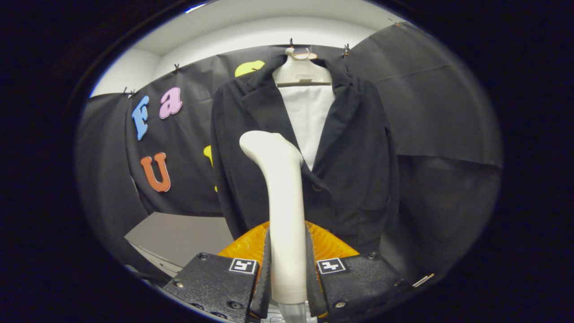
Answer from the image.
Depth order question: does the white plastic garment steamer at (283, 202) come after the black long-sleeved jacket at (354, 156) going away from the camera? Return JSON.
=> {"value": false}
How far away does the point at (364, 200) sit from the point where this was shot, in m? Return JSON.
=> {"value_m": 0.269}
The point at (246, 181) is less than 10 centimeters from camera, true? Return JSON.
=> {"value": false}
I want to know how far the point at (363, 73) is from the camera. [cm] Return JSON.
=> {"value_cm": 55.1}
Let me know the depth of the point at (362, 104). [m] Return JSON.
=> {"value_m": 0.258}
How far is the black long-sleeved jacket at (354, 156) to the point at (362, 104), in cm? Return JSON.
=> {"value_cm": 13.4}
